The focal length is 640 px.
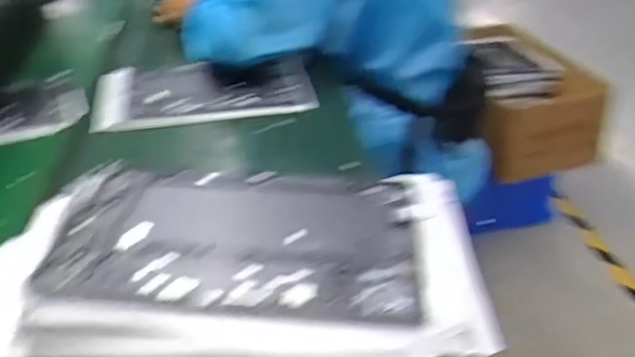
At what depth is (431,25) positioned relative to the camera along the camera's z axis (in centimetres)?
104.8

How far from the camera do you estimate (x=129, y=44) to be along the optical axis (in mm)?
1139

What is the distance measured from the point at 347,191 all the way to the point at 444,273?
0.127 m

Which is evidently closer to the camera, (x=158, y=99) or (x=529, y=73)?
(x=158, y=99)

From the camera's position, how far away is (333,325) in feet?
1.283

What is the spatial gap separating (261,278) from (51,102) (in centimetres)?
65.9

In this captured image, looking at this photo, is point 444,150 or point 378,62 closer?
point 378,62

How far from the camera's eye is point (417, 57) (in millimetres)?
1081

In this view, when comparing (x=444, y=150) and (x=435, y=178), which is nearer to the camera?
(x=435, y=178)

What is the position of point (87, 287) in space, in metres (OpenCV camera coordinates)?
(-0.151, 0.071, 0.419)

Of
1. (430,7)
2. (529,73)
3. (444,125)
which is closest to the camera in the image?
(430,7)

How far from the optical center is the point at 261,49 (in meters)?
0.977

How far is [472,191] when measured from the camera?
49.04 inches

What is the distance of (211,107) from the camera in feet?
2.966

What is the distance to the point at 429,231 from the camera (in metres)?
0.455

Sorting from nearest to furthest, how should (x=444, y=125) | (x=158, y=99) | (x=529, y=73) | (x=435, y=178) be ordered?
1. (x=435, y=178)
2. (x=158, y=99)
3. (x=444, y=125)
4. (x=529, y=73)

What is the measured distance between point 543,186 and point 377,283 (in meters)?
1.470

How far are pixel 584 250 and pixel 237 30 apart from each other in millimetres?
1196

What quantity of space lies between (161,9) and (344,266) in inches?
34.90

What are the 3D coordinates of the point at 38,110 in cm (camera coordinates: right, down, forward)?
(-40.7, -9.9, 93.2)

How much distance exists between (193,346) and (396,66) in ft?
2.574

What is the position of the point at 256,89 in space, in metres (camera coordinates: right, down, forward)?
(-0.090, -0.132, 0.942)

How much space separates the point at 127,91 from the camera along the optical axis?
94.3 cm
